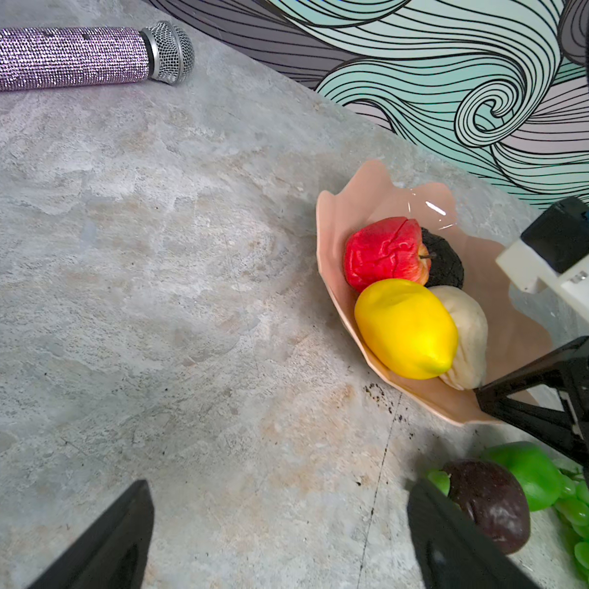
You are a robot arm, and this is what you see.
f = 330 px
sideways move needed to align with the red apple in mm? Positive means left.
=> -93
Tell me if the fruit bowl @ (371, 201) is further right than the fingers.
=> yes
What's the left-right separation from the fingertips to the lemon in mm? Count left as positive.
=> -88
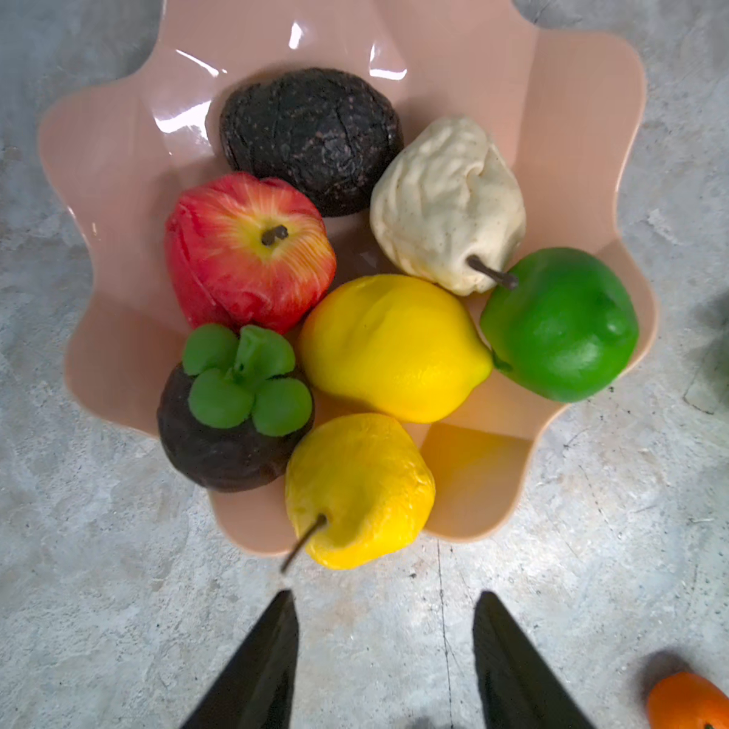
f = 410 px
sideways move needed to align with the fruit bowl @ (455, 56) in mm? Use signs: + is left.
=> -36
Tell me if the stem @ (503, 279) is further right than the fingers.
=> yes
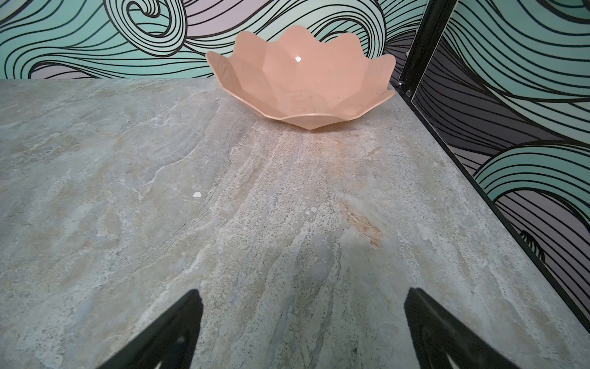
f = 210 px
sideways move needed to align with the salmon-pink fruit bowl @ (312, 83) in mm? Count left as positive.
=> -20
